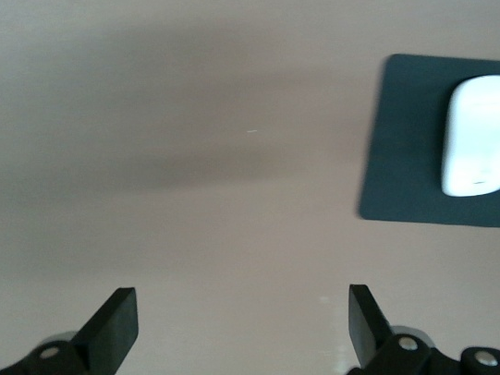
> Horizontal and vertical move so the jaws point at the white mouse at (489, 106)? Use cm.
18.9 centimetres to the right, then 9.2 centimetres up
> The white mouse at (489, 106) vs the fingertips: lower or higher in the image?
higher
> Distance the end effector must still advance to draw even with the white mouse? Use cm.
13.1 centimetres
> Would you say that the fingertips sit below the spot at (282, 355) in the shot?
no
